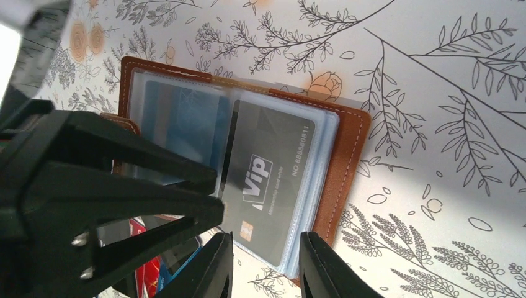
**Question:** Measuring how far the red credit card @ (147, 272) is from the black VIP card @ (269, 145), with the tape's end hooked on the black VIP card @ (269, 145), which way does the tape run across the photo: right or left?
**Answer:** Left.

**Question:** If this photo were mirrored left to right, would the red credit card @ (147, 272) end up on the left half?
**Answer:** No.

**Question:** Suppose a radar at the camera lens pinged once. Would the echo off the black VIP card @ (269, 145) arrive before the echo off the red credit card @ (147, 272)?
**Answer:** Yes.

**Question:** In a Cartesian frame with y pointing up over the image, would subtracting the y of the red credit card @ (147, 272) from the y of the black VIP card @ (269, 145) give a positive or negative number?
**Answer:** Positive.

